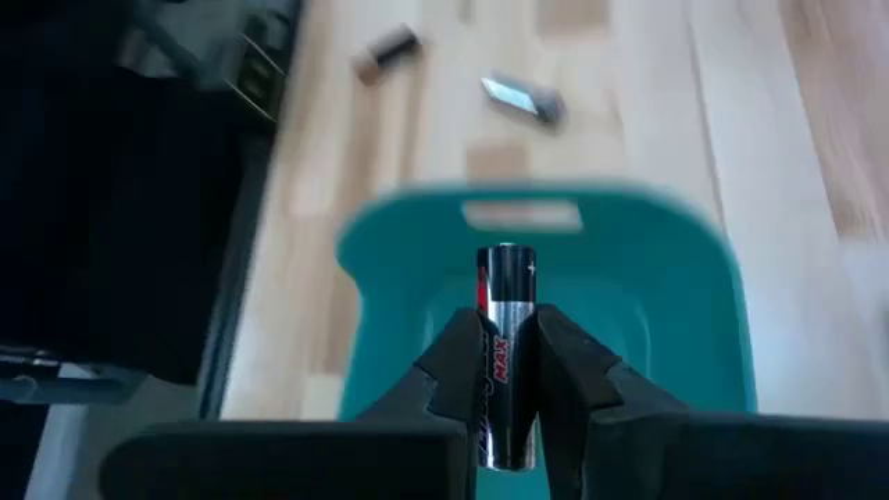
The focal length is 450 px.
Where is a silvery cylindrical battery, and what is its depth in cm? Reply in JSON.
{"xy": [507, 261], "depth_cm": 9.9}
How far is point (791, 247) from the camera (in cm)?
20.5
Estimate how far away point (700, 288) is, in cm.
15.7
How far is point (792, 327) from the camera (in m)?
0.195
